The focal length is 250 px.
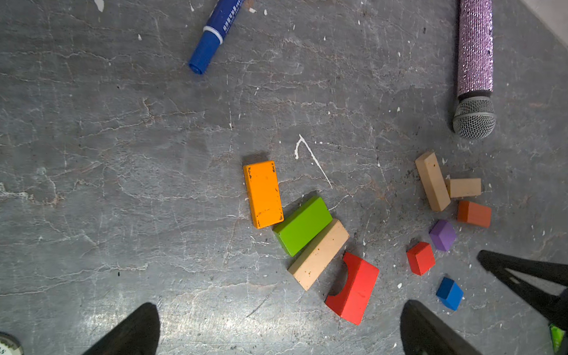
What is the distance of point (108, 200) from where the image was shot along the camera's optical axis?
7.85 inches

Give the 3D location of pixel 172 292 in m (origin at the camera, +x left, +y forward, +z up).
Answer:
(0.099, 0.219, -0.094)

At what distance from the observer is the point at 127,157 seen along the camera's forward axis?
0.205m

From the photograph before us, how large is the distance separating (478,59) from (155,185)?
437 millimetres

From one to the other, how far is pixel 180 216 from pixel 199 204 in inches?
0.73

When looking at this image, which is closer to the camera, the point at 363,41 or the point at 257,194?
the point at 257,194

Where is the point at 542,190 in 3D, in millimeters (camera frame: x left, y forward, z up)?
(-516, 503, -24)

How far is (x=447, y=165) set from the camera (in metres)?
0.378

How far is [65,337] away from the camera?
18.8cm

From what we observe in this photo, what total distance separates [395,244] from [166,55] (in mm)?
332

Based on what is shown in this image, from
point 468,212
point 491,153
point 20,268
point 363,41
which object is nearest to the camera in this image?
point 20,268

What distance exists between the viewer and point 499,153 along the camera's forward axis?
43.8cm

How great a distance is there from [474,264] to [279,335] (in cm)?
34.5

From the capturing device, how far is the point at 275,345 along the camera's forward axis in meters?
0.260

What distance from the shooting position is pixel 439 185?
348 millimetres

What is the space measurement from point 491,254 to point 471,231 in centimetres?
20.2

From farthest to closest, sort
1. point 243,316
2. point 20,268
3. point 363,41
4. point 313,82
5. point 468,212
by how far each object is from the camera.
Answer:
point 468,212 > point 363,41 > point 313,82 > point 243,316 > point 20,268

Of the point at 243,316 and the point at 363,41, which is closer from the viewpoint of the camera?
the point at 243,316

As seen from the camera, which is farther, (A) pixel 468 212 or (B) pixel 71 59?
(A) pixel 468 212

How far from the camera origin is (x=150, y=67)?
211 millimetres

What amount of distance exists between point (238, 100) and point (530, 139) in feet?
1.869

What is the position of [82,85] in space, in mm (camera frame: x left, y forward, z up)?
(158, 192, 67)

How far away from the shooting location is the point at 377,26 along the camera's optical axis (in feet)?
1.048
